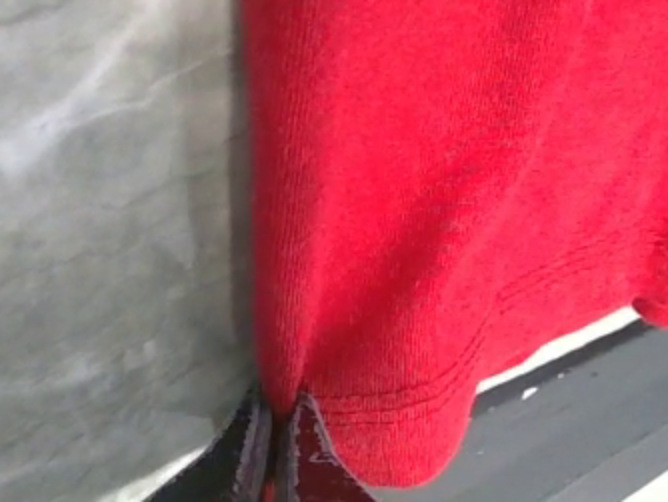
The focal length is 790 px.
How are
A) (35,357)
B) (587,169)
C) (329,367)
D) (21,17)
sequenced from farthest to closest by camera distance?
(587,169) → (329,367) → (35,357) → (21,17)

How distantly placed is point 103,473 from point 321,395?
0.04 meters

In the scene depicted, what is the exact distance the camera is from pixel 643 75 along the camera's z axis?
0.531 ft

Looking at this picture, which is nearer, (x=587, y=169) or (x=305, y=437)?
(x=305, y=437)

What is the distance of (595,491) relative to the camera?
30.5cm

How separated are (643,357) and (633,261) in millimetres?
71

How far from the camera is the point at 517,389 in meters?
0.21

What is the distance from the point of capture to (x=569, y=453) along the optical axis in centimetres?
26.5

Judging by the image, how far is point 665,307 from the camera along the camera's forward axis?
0.686 ft

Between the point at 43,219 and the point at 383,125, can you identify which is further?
the point at 383,125

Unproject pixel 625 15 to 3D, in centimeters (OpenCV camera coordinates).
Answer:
(5.4, -4.3, 15.0)

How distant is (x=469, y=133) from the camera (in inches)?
5.31

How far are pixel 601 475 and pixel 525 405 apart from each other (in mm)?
99

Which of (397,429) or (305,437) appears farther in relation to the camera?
(397,429)

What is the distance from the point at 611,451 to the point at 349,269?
198 mm

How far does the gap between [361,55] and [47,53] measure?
0.143ft

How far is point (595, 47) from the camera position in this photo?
14.9cm

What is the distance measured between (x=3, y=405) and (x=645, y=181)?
148 millimetres

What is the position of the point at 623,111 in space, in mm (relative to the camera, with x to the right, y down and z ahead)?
(59, -28, 165)

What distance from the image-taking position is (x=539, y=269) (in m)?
0.18

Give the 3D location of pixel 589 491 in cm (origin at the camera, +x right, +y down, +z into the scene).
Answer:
(10.0, 9.4, 30.2)

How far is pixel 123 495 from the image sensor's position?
13.9cm

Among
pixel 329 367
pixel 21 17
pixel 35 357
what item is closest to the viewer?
pixel 21 17
